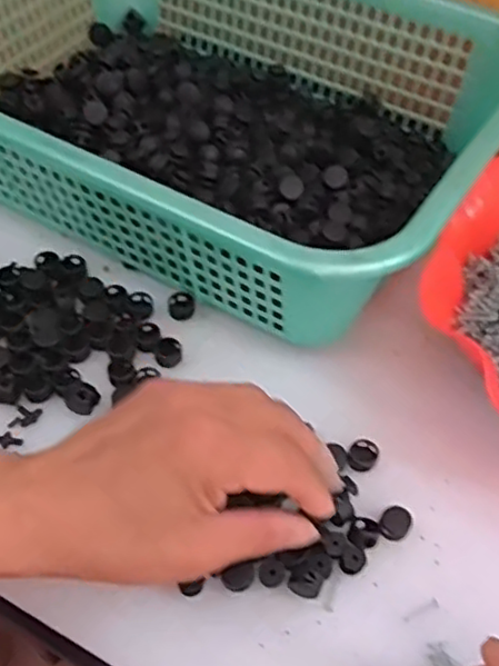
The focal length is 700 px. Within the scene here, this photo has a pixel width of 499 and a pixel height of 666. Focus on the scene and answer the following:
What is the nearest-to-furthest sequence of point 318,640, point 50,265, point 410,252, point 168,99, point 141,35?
point 318,640, point 410,252, point 50,265, point 168,99, point 141,35

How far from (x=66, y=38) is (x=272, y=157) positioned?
23.5 cm

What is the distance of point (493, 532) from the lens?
374 millimetres

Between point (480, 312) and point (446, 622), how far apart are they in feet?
0.599

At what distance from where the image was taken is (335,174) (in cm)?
51.6

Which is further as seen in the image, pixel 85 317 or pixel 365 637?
pixel 85 317

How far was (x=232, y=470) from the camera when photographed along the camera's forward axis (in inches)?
10.30

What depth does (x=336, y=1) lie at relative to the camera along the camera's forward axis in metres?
0.586

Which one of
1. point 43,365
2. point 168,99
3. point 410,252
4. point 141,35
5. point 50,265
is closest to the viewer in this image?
point 410,252

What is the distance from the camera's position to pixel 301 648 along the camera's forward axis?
1.065 feet

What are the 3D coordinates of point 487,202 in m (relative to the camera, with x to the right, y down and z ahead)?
(0.159, -0.084, 0.489)

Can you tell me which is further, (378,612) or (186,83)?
(186,83)

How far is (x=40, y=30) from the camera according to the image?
0.611 m

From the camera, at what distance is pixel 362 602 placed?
1.125 feet

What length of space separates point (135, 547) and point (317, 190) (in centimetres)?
30.4

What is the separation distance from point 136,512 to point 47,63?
47.5 cm

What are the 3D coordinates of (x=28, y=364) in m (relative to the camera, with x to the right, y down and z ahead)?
(-0.134, 0.020, 0.430)

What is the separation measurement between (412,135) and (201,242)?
25.3 centimetres

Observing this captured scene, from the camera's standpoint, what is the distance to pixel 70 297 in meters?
0.463

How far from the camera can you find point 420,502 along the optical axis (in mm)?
381

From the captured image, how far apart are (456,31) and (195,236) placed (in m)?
0.279

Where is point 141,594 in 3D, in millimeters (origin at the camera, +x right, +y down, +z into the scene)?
(-54, 130, 336)

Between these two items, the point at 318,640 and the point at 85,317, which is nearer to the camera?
the point at 318,640
